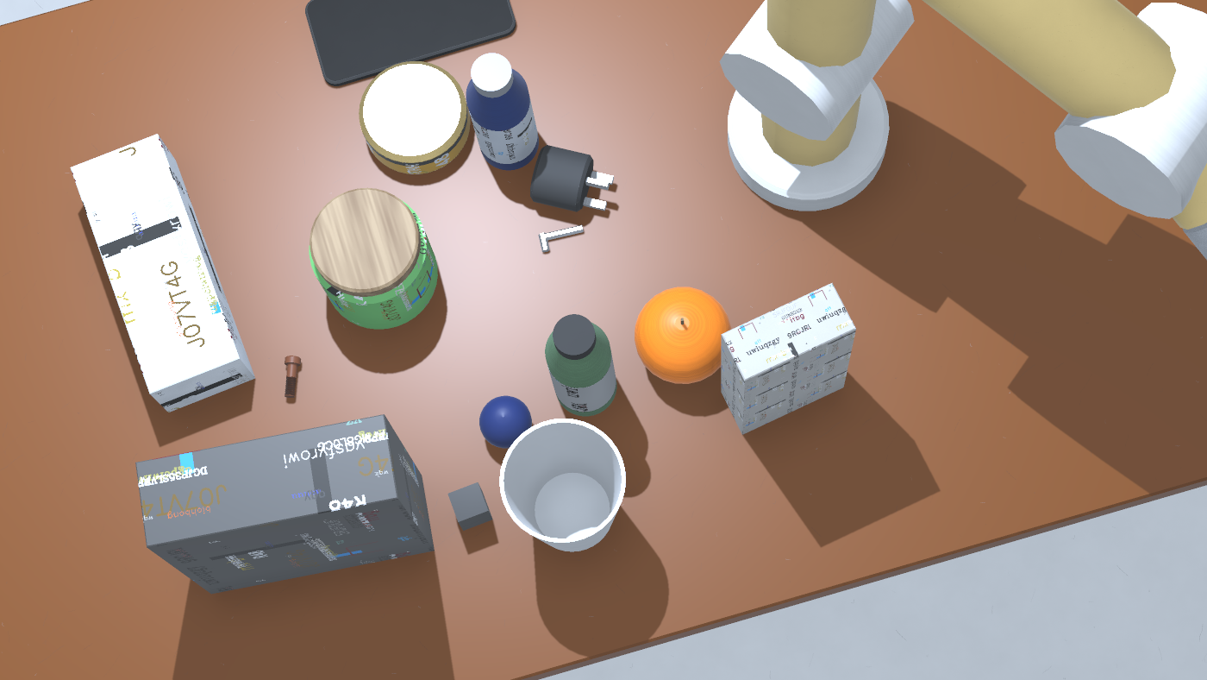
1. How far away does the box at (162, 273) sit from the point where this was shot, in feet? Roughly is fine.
Approximately 6 ft.
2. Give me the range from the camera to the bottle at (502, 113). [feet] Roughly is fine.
I'd estimate 5 ft.
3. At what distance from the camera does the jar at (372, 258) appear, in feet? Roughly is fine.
Depth: 5 ft.
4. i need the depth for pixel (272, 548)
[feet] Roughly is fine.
I'd say 5 ft.
